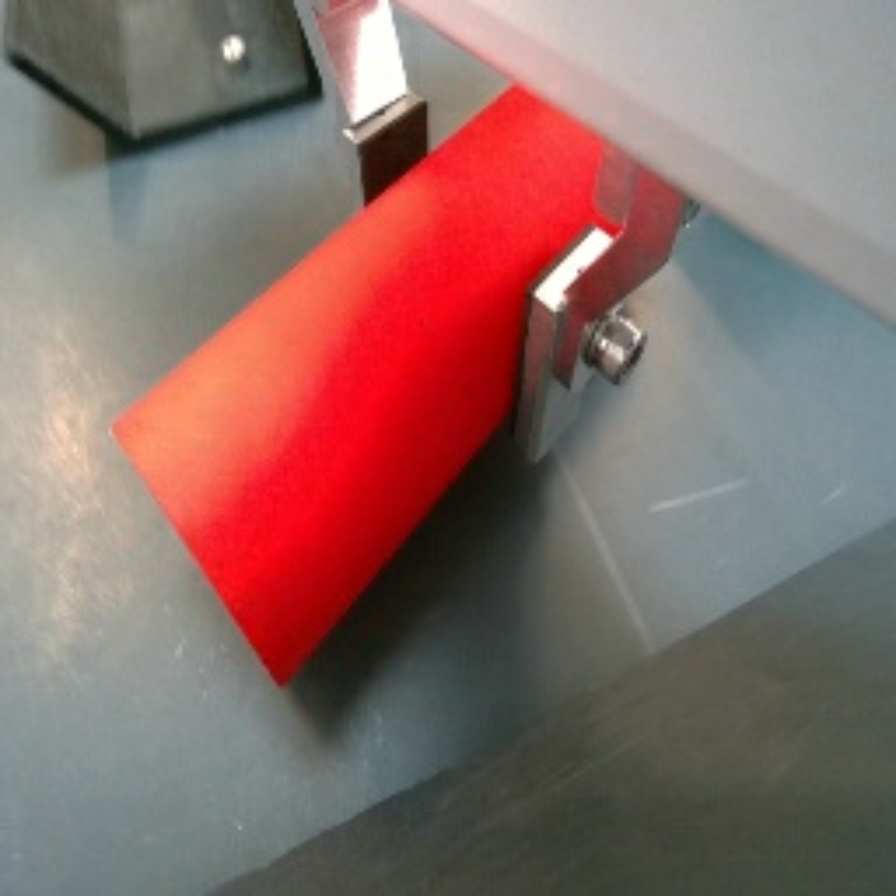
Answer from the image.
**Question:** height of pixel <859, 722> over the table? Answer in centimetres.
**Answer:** About 3.6 centimetres

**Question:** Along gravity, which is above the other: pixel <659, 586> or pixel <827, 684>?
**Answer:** Pixel <827, 684>

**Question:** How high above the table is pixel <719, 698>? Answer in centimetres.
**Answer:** About 2.3 centimetres

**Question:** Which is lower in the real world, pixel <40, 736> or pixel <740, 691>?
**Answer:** Pixel <40, 736>

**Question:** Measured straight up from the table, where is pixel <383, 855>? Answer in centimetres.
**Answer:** About 1.6 centimetres

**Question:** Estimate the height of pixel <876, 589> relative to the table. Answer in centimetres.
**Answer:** About 2.0 centimetres

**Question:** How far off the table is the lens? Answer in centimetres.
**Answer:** About 12.8 centimetres

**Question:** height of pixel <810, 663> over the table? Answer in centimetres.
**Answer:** About 2.5 centimetres

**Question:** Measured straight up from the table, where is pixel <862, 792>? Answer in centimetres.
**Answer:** About 4.2 centimetres

